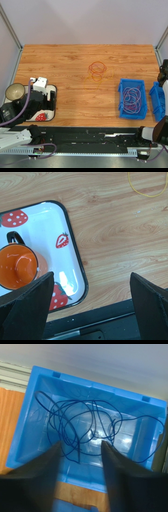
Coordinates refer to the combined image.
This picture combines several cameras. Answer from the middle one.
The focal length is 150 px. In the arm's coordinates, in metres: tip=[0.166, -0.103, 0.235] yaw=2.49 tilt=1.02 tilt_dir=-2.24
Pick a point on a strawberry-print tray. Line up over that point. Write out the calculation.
Strawberry-print tray: pixel (76, 259)
Spot straight below the gripper: (89, 277)
Error right in the image ≈ -0.031 m
Error up in the image ≈ 0.044 m
Image right, in the arm's axes = (cos(yaw), sin(yaw)) = (cos(2.49), sin(2.49)) = (-0.795, 0.606)
Image up, in the arm's axes = (-sin(yaw), cos(yaw)) = (-0.606, -0.795)
Move = error right × image right + error up × image up = -0.031 × (-0.795, 0.606) + 0.044 × (-0.606, -0.795) = (-0.002, -0.054) m
New position = tip + move = (0.166, -0.103) + (-0.002, -0.054) = (0.164, -0.157) m
Distance to move = √((-0.002)² + (-0.054)²) = 0.054 m
Already lined up (within 0.02 m)? 0.054 ≥ 0.02, so no
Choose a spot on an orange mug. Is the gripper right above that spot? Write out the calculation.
Orange mug: pixel (14, 266)
Spot straight below the gripper: (89, 277)
Error right in the image ≈ -0.176 m
Error up in the image ≈ 0.023 m
Image right, in the arm's axes = (cos(yaw), sin(yaw)) = (cos(2.49), sin(2.49)) = (-0.795, 0.606)
Image up, in the arm's axes = (-sin(yaw), cos(yaw)) = (-0.606, -0.795)
Move = error right × image right + error up × image up = -0.176 × (-0.795, 0.606) + 0.023 × (-0.606, -0.795) = (0.126, -0.125) m
New position = tip + move = (0.166, -0.103) + (0.126, -0.125) = (0.292, -0.228) m
Distance to move = √(0.126² + (-0.125)²) = 0.177 m
Lined up (within 0.02 m)? 0.177 ≥ 0.02, so no
